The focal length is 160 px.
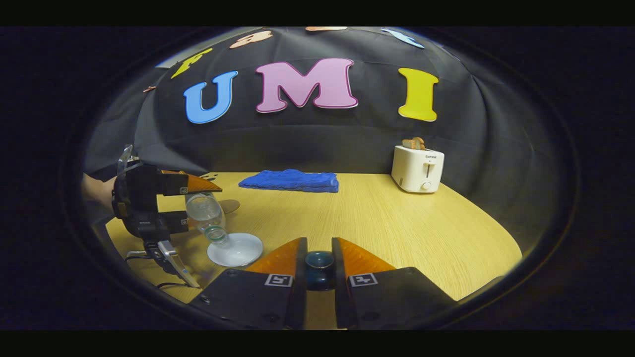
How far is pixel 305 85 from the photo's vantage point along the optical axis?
0.501 metres

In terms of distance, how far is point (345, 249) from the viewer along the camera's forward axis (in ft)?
0.382

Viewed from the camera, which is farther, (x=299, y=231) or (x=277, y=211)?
(x=277, y=211)

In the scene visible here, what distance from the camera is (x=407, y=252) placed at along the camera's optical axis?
0.210 metres

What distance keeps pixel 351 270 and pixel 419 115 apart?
0.647 metres

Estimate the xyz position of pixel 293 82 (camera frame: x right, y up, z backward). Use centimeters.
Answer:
(-9.5, 44.5, -49.8)

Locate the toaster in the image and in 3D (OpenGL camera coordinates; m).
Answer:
(417,169), at (0.290, 0.044, -0.395)

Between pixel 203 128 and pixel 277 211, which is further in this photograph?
pixel 203 128

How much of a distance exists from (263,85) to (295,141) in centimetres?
31.9

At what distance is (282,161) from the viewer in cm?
67.9

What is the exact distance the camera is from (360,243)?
0.255 metres

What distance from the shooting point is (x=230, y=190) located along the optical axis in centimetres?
53.3

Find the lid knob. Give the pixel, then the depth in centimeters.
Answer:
(318, 262), 10.4 centimeters

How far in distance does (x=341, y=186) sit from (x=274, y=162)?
0.333 metres

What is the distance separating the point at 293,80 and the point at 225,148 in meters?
0.477

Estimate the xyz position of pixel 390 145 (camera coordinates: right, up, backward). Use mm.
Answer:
(288, 167, -569)

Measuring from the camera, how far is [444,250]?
7.42 inches

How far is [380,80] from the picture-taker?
0.443 m
